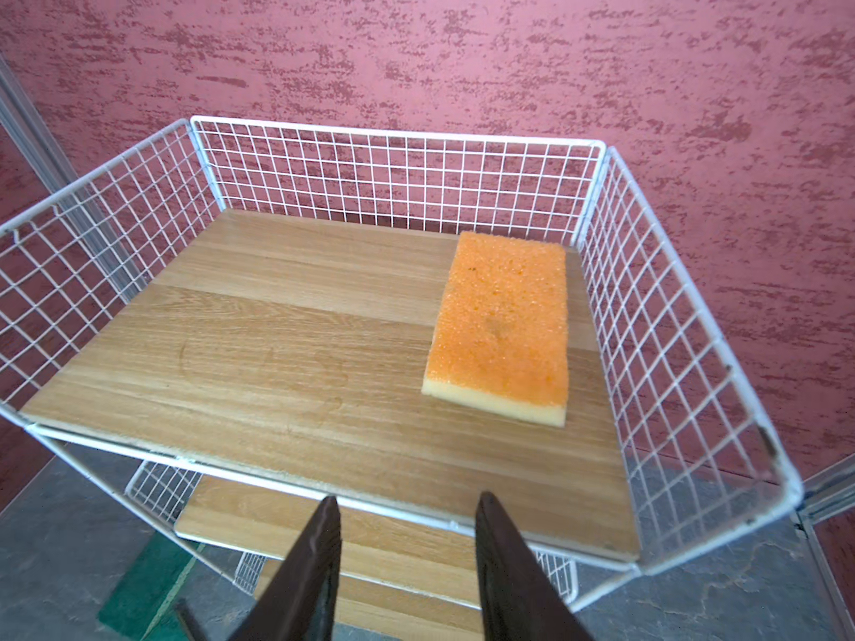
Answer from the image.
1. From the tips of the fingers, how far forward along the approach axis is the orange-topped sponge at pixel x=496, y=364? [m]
Still 0.080 metres.
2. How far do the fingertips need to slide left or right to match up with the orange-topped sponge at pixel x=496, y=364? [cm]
For the orange-topped sponge at pixel x=496, y=364: 4.6 centimetres to the right.
